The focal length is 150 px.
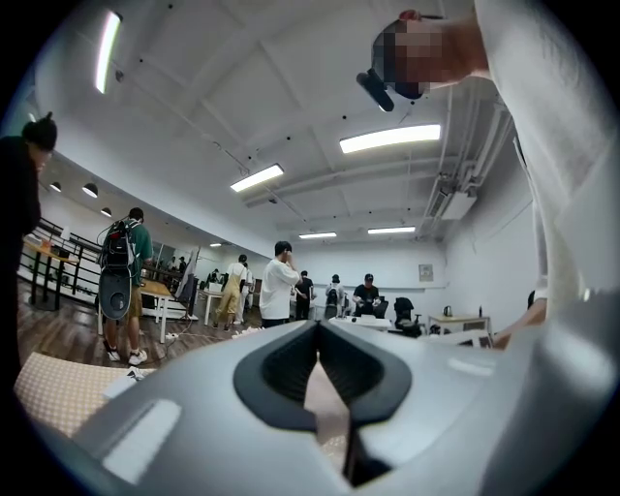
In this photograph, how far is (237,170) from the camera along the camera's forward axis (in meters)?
2.951

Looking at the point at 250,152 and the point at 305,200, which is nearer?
the point at 250,152

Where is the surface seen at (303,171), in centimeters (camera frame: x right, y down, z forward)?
(-20.2, -165.8, 297.4)

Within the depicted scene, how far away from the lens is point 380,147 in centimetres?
213.4

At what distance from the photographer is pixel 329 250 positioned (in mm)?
5160

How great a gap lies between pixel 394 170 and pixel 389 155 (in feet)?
1.015

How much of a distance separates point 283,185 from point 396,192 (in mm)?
2662

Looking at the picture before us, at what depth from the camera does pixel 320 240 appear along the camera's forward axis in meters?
5.323

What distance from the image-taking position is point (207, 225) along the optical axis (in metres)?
3.039

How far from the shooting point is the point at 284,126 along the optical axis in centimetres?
201.4

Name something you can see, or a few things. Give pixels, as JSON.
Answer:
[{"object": "cloth", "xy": [325, 401]}]

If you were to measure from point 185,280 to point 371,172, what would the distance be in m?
4.291

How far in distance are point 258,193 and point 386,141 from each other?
3307 millimetres

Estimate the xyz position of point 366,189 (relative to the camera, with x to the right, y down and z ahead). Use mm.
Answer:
(1212, -1322, 3066)

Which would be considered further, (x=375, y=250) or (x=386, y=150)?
(x=375, y=250)

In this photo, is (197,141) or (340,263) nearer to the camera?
(197,141)

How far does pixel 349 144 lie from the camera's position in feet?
4.877

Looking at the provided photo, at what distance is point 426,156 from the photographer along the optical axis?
199.8 cm
